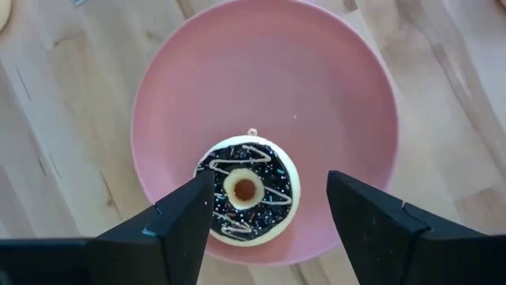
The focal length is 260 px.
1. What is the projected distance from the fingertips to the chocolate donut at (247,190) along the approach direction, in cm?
7.4 centimeters or so.
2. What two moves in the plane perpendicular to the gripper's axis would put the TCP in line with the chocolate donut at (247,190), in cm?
The gripper should go 1.4 centimeters left and 4.7 centimeters down.
